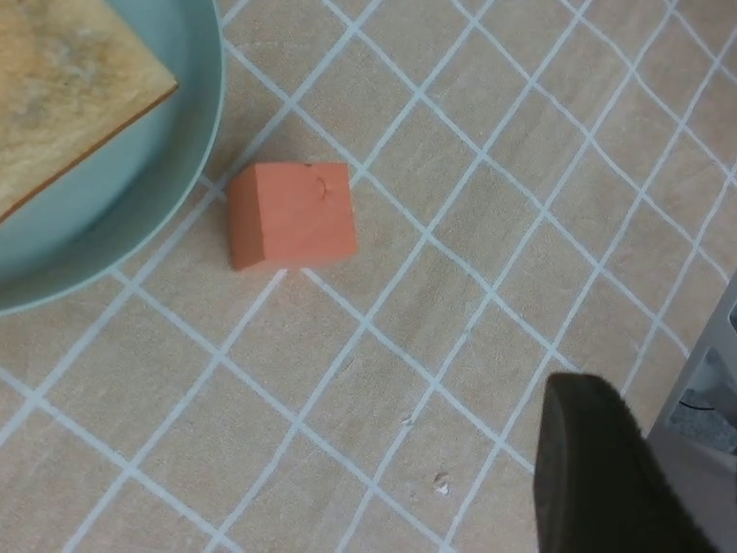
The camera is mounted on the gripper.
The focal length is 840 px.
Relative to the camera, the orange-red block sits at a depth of 11.7 inches.
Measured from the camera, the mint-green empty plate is 12.4 inches away.
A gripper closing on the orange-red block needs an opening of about 1.8 inches.
